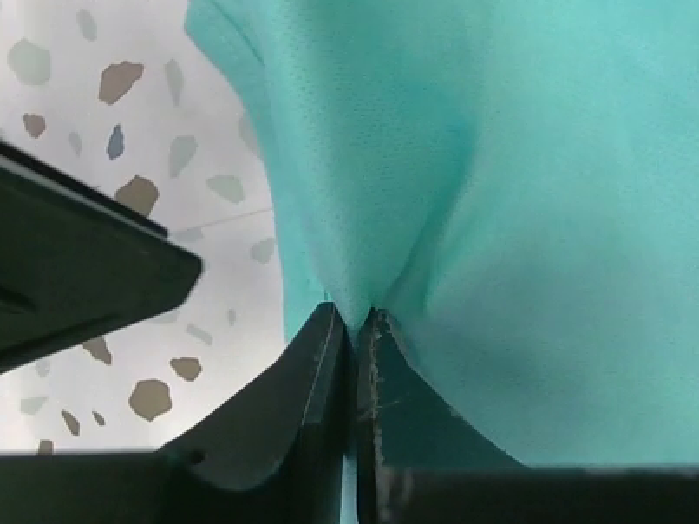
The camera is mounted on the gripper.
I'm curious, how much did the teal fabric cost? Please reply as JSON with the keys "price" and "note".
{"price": null, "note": "The photo doesn't show what the fabric cost."}
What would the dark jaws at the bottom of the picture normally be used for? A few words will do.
Gripping and holding things
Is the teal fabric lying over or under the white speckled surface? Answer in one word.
Over
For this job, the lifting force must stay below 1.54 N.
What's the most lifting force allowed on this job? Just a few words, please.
Below 1.54 N
What's the distance from my viewpoint to the teal fabric at 607,99?
about 15.5cm
